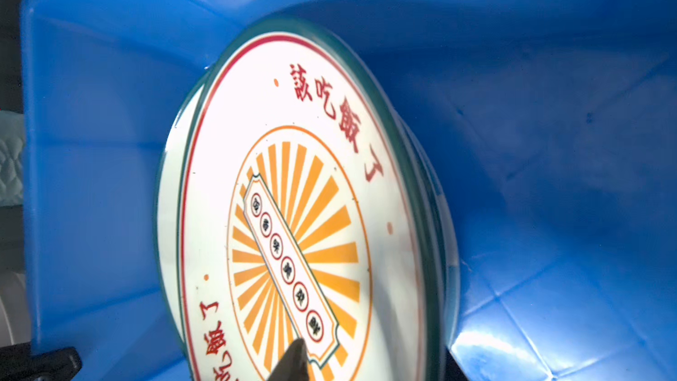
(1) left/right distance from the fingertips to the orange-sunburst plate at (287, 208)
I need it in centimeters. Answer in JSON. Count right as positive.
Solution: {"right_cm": -3.5}
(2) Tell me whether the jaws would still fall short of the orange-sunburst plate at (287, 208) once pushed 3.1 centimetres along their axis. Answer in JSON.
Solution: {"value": true}
